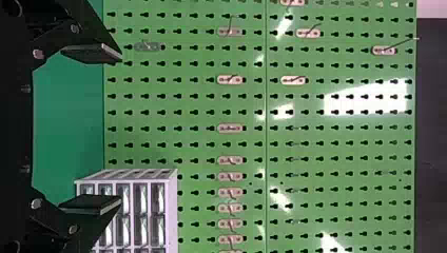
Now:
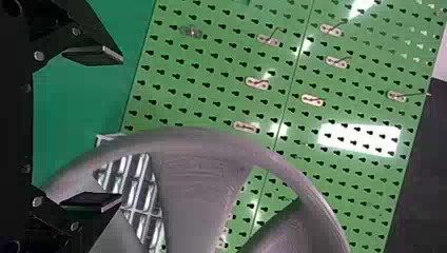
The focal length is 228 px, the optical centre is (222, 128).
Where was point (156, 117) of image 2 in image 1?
[137, 143]
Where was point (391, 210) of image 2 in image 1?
[411, 172]
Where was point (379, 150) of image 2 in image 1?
[379, 112]
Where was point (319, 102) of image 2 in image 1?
[302, 80]
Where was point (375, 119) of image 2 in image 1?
[367, 81]
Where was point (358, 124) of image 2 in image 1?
[350, 91]
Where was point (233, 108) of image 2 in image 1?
[212, 111]
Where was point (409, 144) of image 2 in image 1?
[412, 97]
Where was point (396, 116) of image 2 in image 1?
[389, 71]
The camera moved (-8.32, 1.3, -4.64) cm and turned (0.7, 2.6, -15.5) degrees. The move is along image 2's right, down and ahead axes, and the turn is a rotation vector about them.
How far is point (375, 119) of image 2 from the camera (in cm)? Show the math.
Same point in image 1: (367, 81)
Lens distortion: small
With the camera's turn undone = (367, 81) rotated by (-0.7, -2.6, 15.5) degrees = (359, 123)
Shift in x = 359 - 375 = -16 px
Pixels from centre = 359 - 222 = 137 px
Depth = (focal length · move right - pixels from centre · move ahead) / shift = (228 · (-8.32) - 137 · (-4.64)) / (-16) = (-1896.96 - (-635.68)) / (-16) = -1261.28 / (-16) = 78.8 cm
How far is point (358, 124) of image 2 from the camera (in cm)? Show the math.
Same point in image 1: (350, 91)
Lens distortion: small
With the camera's turn undone = (350, 91) rotated by (-0.7, -2.6, 15.5) degrees = (341, 128)
Shift in x = 341 - 358 = -17 px
Pixels from centre = 341 - 222 = 119 px
Depth = (focal length · move right - pixels from centre · move ahead) / shift = (228 · (-8.32) - 119 · (-4.64)) / (-17) = (-1896.96 - (-552.16)) / (-17) = -1344.8 / (-17) = 79.1 cm
